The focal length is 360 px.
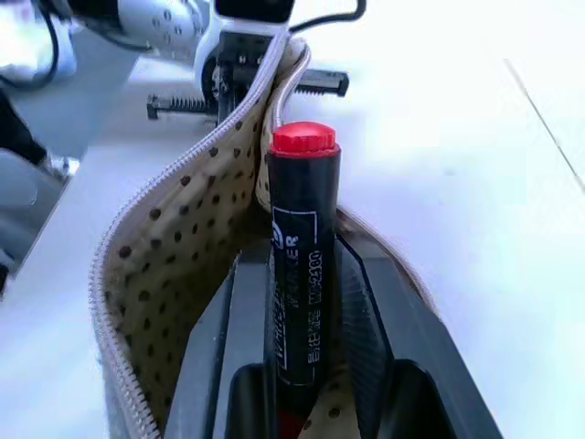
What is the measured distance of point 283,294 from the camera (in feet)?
0.325

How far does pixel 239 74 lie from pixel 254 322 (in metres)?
0.185

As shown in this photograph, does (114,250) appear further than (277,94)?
No

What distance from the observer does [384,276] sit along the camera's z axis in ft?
0.237

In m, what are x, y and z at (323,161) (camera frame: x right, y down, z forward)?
(0.009, -0.014, 0.087)

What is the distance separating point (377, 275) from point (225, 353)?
3.3cm

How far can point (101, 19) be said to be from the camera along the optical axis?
0.898ft

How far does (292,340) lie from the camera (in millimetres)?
102

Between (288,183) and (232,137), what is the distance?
0.156 feet

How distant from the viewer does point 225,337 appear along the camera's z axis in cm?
6.3

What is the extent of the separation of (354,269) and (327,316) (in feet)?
0.104

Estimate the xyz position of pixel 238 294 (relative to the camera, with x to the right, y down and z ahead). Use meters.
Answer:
(-0.010, 0.014, 0.070)

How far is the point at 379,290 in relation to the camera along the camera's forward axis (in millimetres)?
69

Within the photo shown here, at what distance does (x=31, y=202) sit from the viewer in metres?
0.392

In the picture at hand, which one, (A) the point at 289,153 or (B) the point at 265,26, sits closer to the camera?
(A) the point at 289,153

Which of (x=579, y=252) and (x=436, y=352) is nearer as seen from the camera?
(x=436, y=352)

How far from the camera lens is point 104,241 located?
9.1 centimetres
